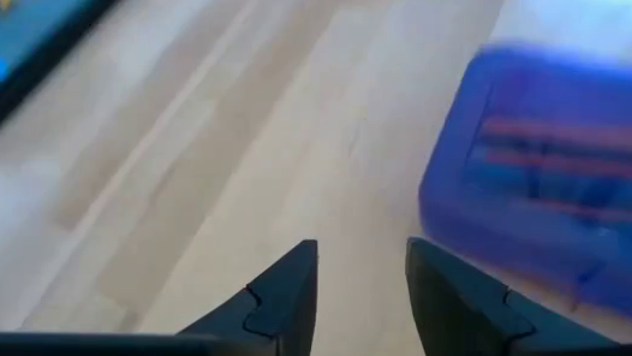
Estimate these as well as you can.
distance from camera to point column 192, row 318 (mm)	231
point column 192, row 318–point column 495, row 73 distance (mm)	241
estimated 3D distance, point column 138, row 77 to point column 238, row 274 (mm)	222
point column 76, row 174 observed depth (mm)	292
